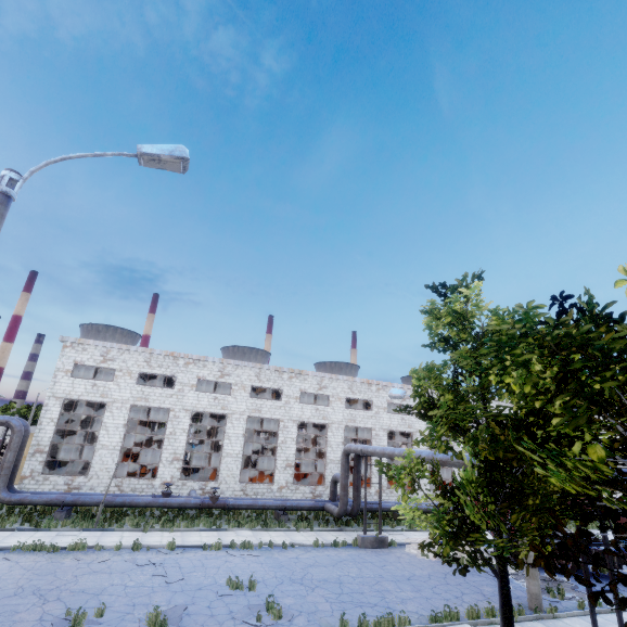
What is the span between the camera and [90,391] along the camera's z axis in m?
25.4

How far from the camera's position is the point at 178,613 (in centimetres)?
1049

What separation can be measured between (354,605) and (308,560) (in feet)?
15.7

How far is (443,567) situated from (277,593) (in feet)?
30.4

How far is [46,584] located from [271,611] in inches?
316

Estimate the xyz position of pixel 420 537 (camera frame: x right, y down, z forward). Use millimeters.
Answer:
(6950, 14748, 22811)

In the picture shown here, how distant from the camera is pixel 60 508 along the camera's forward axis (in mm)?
20009

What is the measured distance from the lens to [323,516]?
25111mm

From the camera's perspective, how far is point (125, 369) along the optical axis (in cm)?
2667

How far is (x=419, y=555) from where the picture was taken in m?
18.7

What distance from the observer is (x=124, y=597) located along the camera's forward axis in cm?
1143

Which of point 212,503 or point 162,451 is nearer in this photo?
point 212,503

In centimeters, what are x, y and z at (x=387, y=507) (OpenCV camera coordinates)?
(559, 1478, 2637)

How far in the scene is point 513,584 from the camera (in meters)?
16.0

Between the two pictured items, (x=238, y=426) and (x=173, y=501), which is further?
(x=238, y=426)

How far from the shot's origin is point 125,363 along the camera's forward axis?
26792mm

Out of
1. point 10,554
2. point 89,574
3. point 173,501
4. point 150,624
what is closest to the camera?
point 150,624

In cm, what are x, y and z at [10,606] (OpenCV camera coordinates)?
(-920, 894, 1019)

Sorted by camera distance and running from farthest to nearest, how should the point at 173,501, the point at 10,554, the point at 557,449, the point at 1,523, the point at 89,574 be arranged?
1. the point at 173,501
2. the point at 1,523
3. the point at 10,554
4. the point at 89,574
5. the point at 557,449

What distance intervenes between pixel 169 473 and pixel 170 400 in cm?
532

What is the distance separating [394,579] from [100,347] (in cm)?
2475

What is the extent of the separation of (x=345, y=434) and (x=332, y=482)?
81.6ft
